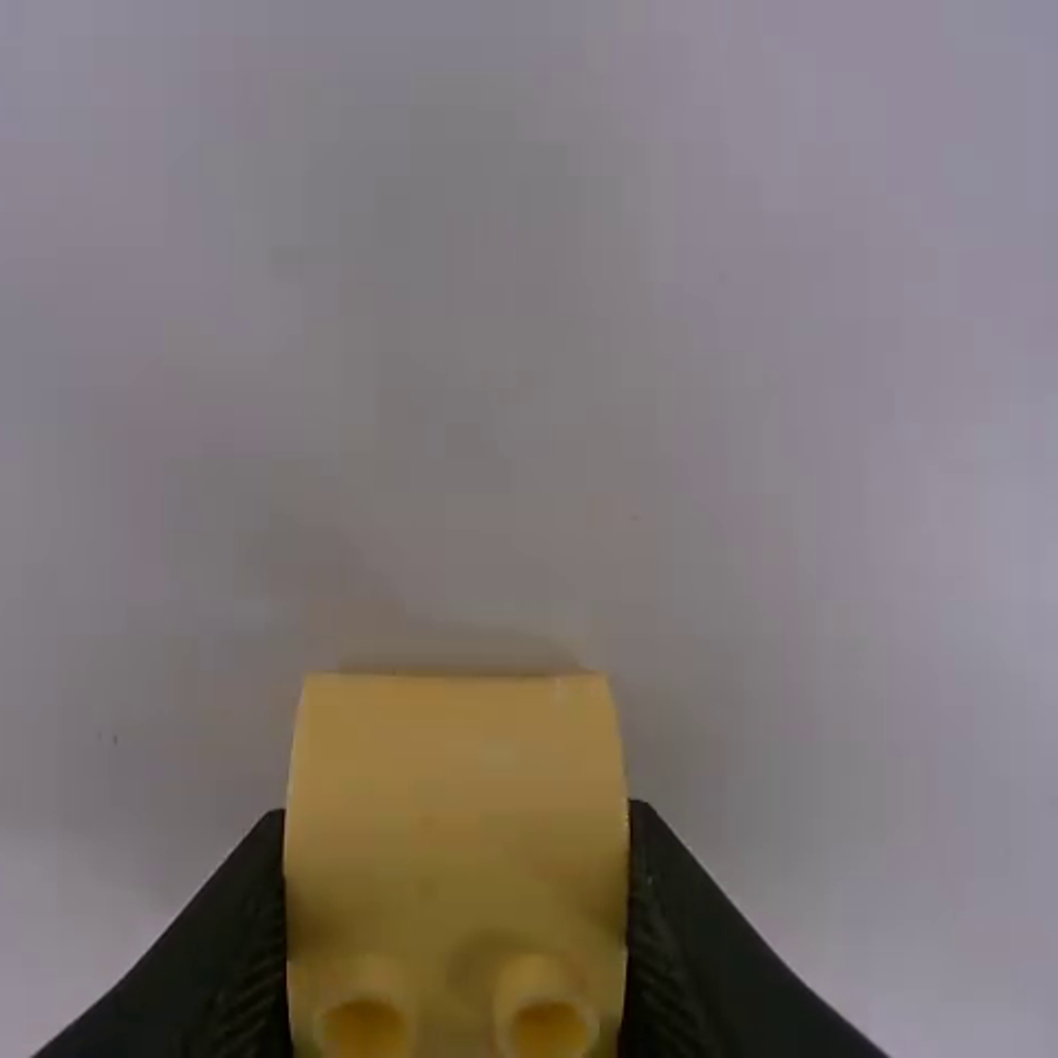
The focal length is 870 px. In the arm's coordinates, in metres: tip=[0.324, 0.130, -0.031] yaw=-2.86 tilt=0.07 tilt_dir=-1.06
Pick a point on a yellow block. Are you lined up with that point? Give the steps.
Yellow block: at (457, 796)
Spot straight below the gripper: (454, 856)
Gap right in the picture ≈ 0.001 m
Gap up in the picture ≈ 0.017 m
Picture right, in the arm's axes = (cos(yaw), sin(yaw)) = (cos(-2.86), sin(-2.86)) = (-0.961, -0.278)
Picture up, in the arm's axes = (-sin(yaw), cos(yaw)) = (0.278, -0.961)
Move = gap right × picture right + gap up × picture up = 0.001 × (-0.961, -0.278) + 0.017 × (0.278, -0.961) = (0.004, -0.017) m
Target = tip + move = (0.324, 0.130) + (0.004, -0.017) = (0.328, 0.113) m
Length of the move = √(0.004² + (-0.017)²) = 0.017 m
Lined up (within 0.02 m)? 0.017 < 0.02, so yes
